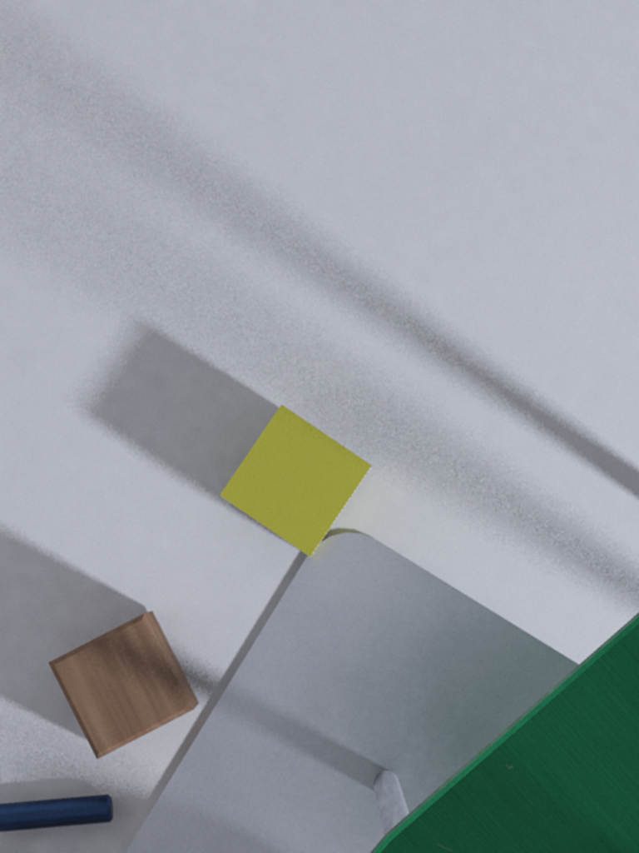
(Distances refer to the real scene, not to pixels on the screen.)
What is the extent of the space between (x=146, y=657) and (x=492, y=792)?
20.9 cm

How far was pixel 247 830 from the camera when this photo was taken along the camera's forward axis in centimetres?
67.1

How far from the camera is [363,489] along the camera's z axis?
26.72 inches

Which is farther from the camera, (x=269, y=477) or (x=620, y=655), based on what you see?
(x=269, y=477)

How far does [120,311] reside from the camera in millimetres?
682

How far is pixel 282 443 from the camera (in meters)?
0.653

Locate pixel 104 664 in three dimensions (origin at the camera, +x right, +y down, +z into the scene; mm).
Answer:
(-64, 71, 644)

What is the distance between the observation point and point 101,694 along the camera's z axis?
2.110ft

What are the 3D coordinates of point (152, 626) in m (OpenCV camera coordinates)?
(-0.050, 0.060, 0.650)

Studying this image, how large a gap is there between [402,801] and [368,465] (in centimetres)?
10.9

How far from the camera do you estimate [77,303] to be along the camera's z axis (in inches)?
26.87

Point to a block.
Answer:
(295,480)

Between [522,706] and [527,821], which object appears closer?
[527,821]

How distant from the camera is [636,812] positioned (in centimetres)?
45.4

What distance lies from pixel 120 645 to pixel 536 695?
0.131 m

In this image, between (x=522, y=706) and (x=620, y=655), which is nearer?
(x=620, y=655)

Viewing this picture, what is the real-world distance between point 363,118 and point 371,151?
0.011 metres

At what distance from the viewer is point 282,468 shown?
65.3cm
